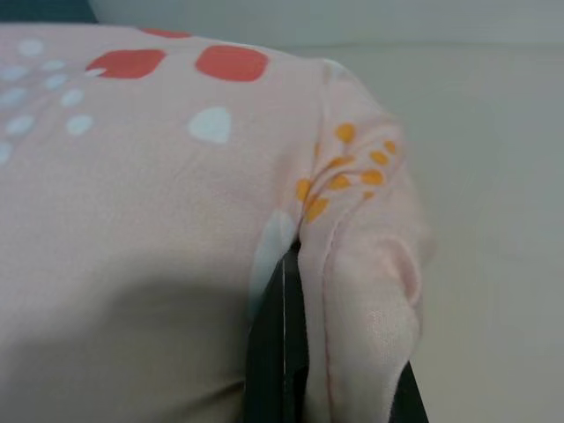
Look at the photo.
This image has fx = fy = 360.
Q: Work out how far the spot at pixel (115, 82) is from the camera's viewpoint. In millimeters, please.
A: 109 millimetres.
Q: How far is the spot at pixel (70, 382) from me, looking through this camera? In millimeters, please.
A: 73 millimetres.
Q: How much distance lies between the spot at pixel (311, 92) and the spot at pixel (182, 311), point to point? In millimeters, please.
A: 85 millimetres.
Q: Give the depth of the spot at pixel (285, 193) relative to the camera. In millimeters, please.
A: 102 millimetres.
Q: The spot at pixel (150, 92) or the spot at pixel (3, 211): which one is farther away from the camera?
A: The spot at pixel (150, 92).
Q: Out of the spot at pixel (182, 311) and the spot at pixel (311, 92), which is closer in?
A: The spot at pixel (182, 311).
